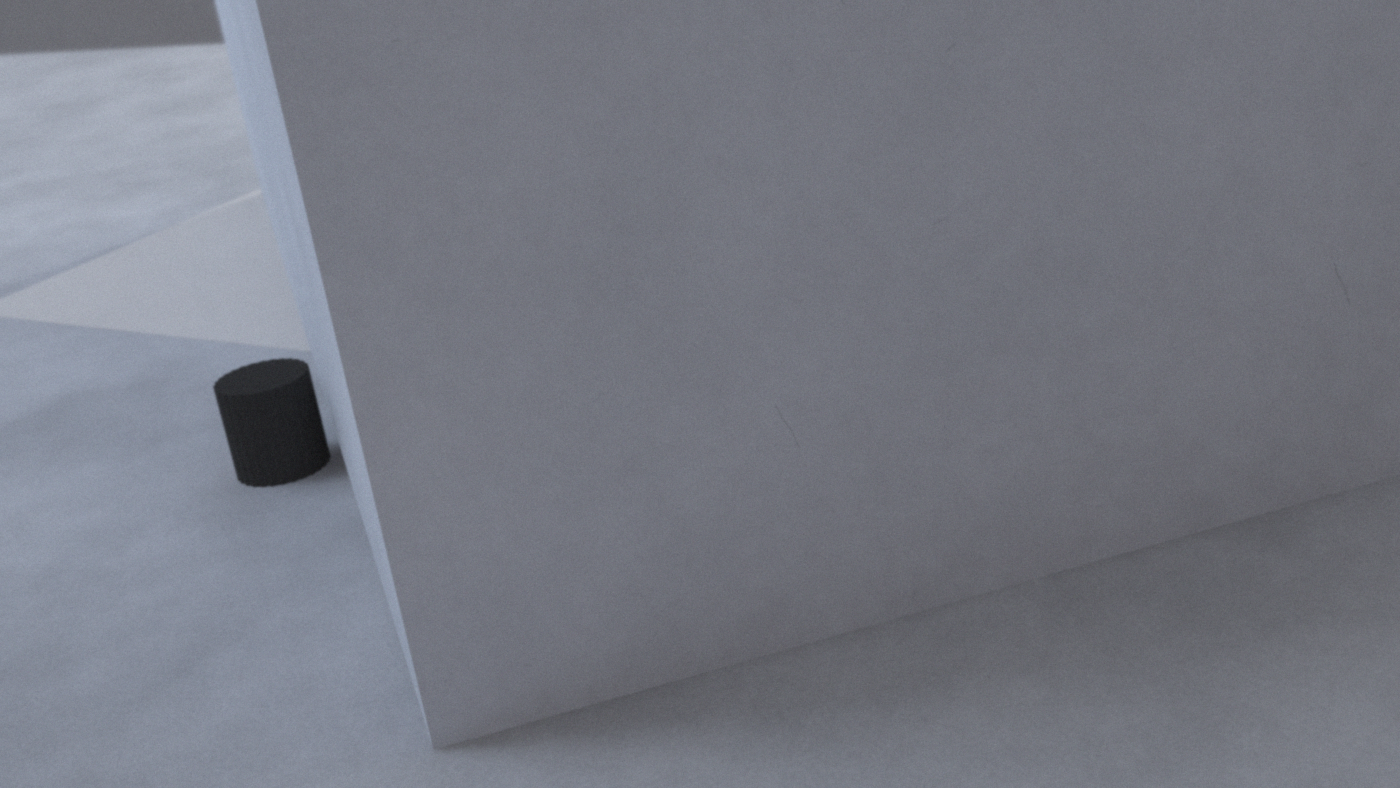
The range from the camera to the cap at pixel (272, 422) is 40.4cm.
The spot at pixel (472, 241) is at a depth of 27.2cm.
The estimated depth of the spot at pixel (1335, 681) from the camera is 27.8cm.
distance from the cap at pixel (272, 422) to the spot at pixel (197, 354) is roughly 10.9cm
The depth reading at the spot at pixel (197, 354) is 50.2cm.
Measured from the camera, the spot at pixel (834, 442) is 30.0cm away.
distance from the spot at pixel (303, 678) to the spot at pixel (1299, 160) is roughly 19.2cm
